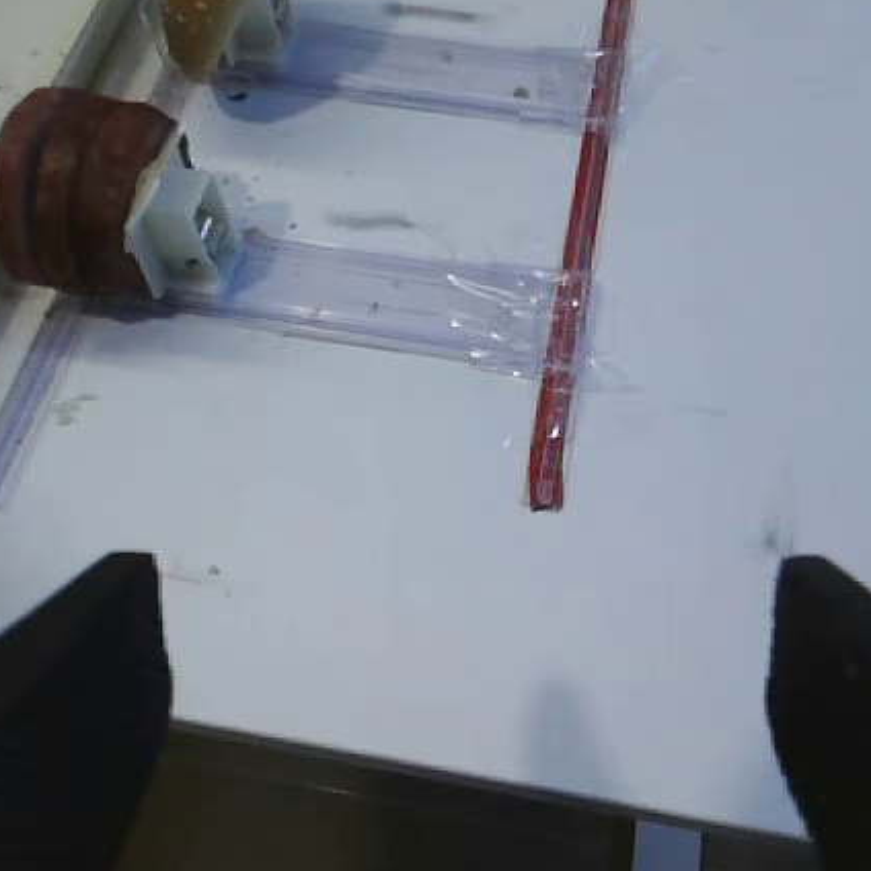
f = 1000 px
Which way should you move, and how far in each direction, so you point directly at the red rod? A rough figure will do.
right: 49 mm / up: 2 mm
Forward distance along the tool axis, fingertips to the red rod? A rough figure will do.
278 mm
